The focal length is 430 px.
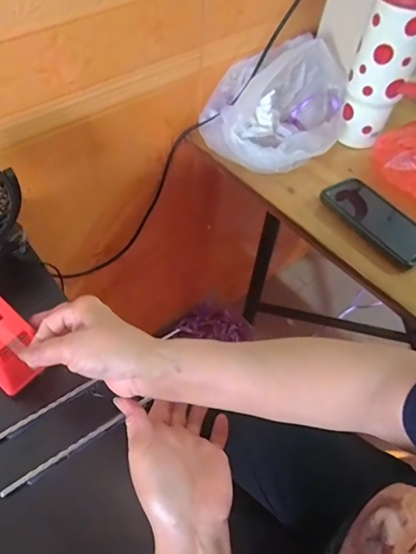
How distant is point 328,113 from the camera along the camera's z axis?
767 mm

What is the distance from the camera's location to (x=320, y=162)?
715 millimetres

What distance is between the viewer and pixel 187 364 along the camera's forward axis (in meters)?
0.340

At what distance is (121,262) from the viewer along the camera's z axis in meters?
0.974

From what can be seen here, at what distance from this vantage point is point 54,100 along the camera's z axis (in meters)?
0.553

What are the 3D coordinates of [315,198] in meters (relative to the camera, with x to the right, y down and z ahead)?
(0.157, -0.115, 0.658)

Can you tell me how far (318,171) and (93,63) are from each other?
370 millimetres

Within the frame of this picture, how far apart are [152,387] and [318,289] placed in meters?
1.169

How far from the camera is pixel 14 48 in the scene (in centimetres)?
48.1

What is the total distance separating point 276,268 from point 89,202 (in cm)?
93.4

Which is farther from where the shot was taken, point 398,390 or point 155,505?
point 398,390

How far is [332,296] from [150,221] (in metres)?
0.731

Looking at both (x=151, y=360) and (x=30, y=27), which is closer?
(x=151, y=360)

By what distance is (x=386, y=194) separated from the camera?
674 millimetres

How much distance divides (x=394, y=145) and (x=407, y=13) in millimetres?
167

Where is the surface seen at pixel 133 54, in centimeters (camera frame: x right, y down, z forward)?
(-10.4, -30.7, 60.0)

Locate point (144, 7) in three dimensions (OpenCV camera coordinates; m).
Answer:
(-0.084, -0.351, 0.570)

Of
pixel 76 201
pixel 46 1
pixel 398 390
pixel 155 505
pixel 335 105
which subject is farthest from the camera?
pixel 335 105

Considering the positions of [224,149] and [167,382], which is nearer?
[167,382]

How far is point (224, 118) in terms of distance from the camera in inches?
27.31

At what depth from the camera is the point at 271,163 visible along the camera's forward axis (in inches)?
26.27

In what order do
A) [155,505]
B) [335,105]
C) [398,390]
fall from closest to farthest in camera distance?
[155,505] < [398,390] < [335,105]

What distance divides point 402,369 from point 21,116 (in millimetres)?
510
